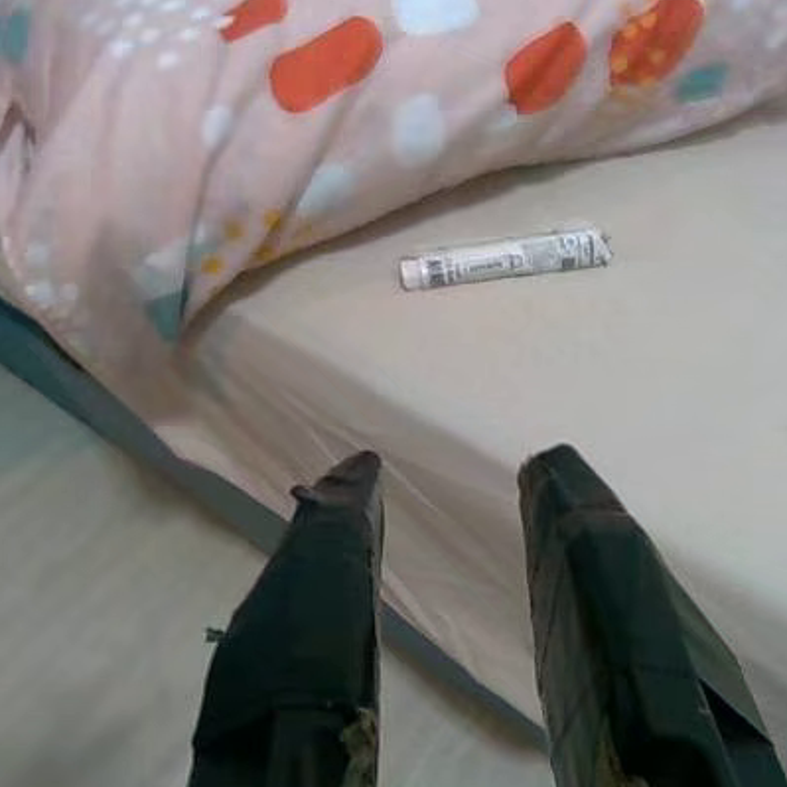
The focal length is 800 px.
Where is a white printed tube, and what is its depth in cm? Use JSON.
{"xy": [574, 247], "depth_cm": 52.5}
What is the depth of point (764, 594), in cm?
38.2
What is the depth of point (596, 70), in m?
0.512
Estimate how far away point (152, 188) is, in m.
0.476
